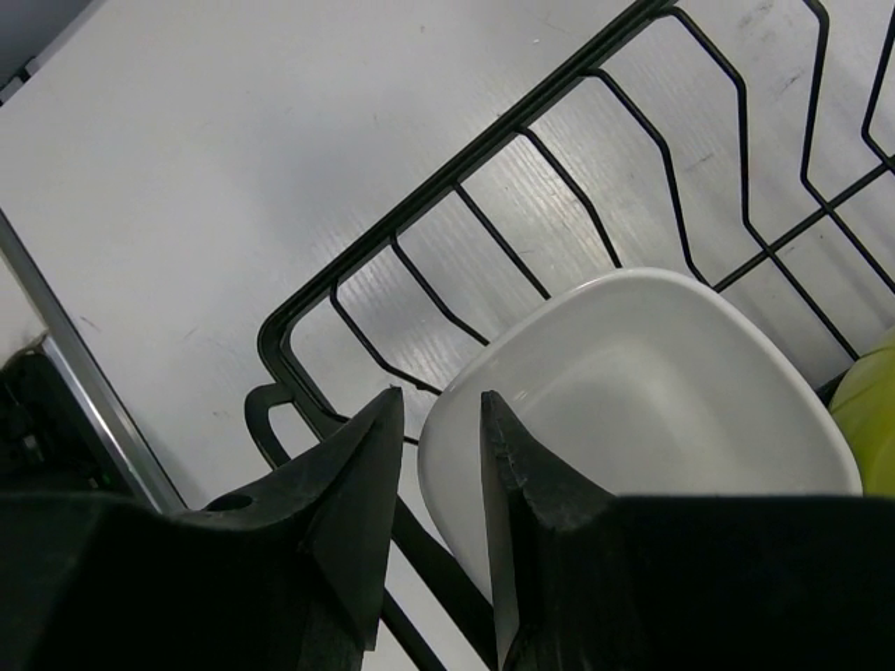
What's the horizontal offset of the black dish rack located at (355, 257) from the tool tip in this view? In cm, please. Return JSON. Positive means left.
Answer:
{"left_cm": 2.5}
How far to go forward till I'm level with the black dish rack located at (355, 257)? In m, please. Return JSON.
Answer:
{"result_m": 0.039}
